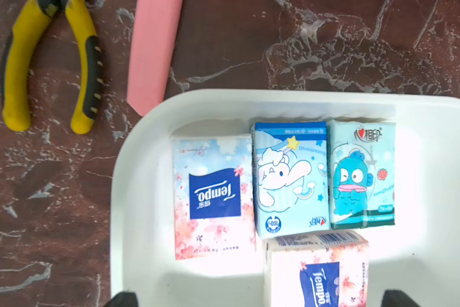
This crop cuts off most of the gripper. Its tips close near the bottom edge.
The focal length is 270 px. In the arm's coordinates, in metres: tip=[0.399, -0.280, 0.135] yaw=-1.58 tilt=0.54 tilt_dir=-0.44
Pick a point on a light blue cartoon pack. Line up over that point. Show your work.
Light blue cartoon pack: at (290, 180)
Going straight down, the gripper lands at: (227, 233)
Error right in the picture ≈ 0.044 m
Error up in the picture ≈ 0.031 m
Picture right, in the arm's axes = (cos(yaw), sin(yaw)) = (cos(-1.58), sin(-1.58)) = (-0.009, -1.000)
Picture up, in the arm's axes = (-sin(yaw), cos(yaw)) = (1.000, -0.009)
Move = error right · picture right + error up · picture up = 0.044 · (-0.009, -1.000) + 0.031 · (1.000, -0.009) = (0.031, -0.044) m
Goal = tip + move = (0.399, -0.280) + (0.031, -0.044) = (0.430, -0.324) m
Length of the move = √(0.031² + (-0.044)²) = 0.054 m
Lined up to begin with (within 0.02 m)? 0.054 ≥ 0.02, so no
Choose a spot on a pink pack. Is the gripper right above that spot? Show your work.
Pink pack: at (214, 196)
Going straight down, the gripper lands at: (227, 233)
Error right in the picture ≈ -0.008 m
Error up in the picture ≈ 0.023 m
Picture right, in the arm's axes = (cos(yaw), sin(yaw)) = (cos(-1.58), sin(-1.58)) = (-0.009, -1.000)
Picture up, in the arm's axes = (-sin(yaw), cos(yaw)) = (1.000, -0.009)
Move = error right · picture right + error up · picture up = -0.008 · (-0.009, -1.000) + 0.023 · (1.000, -0.009) = (0.023, 0.008) m
Goal = tip + move = (0.399, -0.280) + (0.023, 0.008) = (0.422, -0.272) m
Length of the move = √(0.023² + 0.008²) = 0.024 m
Lined up (within 0.02 m)? 0.024 ≥ 0.02, so no
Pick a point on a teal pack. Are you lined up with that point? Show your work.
Teal pack: at (363, 174)
Going straight down, the gripper lands at: (227, 233)
Error right in the picture ≈ 0.099 m
Error up in the picture ≈ 0.035 m
Picture right, in the arm's axes = (cos(yaw), sin(yaw)) = (cos(-1.58), sin(-1.58)) = (-0.009, -1.000)
Picture up, in the arm's axes = (-sin(yaw), cos(yaw)) = (1.000, -0.009)
Move = error right · picture right + error up · picture up = 0.099 · (-0.009, -1.000) + 0.035 · (1.000, -0.009) = (0.034, -0.099) m
Goal = tip + move = (0.399, -0.280) + (0.034, -0.099) = (0.433, -0.379) m
Length of the move = √(0.034² + (-0.099)²) = 0.105 m
Lined up (within 0.02 m)? 0.105 ≥ 0.02, so no
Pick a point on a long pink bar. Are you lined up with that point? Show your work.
Long pink bar: at (161, 11)
Going straight down, the gripper lands at: (227, 233)
Error right in the picture ≈ -0.043 m
Error up in the picture ≈ 0.142 m
Picture right, in the arm's axes = (cos(yaw), sin(yaw)) = (cos(-1.58), sin(-1.58)) = (-0.009, -1.000)
Picture up, in the arm's axes = (-sin(yaw), cos(yaw)) = (1.000, -0.009)
Move = error right · picture right + error up · picture up = -0.043 · (-0.009, -1.000) + 0.142 · (1.000, -0.009) = (0.142, 0.042) m
Goal = tip + move = (0.399, -0.280) + (0.142, 0.042) = (0.541, -0.238) m
Length of the move = √(0.142² + 0.042²) = 0.148 m
Lined up (within 0.02 m)? 0.148 ≥ 0.02, so no
